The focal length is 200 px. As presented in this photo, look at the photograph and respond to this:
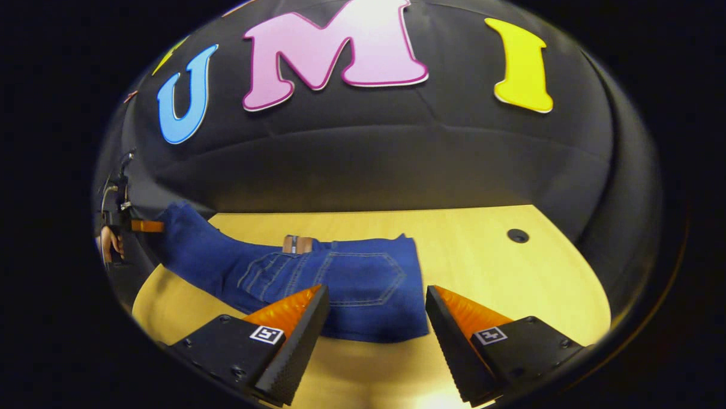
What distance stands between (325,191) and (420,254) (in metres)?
0.285

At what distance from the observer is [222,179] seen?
0.474 meters

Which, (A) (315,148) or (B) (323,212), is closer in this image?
(A) (315,148)

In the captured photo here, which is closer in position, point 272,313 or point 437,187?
point 272,313

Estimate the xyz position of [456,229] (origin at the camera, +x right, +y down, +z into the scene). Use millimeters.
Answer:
(208, 63, 385)

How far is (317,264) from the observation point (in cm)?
29.6

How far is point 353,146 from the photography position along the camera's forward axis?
0.377m

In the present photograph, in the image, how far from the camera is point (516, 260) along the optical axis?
261mm

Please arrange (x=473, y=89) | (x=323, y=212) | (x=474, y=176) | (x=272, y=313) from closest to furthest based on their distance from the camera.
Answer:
(x=272, y=313)
(x=473, y=89)
(x=474, y=176)
(x=323, y=212)

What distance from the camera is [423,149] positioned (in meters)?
0.363

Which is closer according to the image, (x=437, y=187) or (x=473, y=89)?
(x=473, y=89)

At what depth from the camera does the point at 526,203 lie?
40.6 cm

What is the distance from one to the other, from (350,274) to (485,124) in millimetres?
413

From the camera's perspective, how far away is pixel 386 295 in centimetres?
22.0

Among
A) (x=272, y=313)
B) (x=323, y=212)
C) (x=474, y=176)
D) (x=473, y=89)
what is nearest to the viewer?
(x=272, y=313)

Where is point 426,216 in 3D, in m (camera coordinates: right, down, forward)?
(0.156, 0.033, 0.453)

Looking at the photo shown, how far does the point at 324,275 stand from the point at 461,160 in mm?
372

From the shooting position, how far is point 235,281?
0.272 metres

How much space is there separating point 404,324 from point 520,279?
0.224 metres

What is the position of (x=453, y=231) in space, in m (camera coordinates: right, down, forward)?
(0.199, 0.066, 0.381)

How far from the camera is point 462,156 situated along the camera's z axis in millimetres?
360

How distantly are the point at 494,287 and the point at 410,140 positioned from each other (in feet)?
1.124

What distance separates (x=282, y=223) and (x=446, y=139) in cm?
48.4
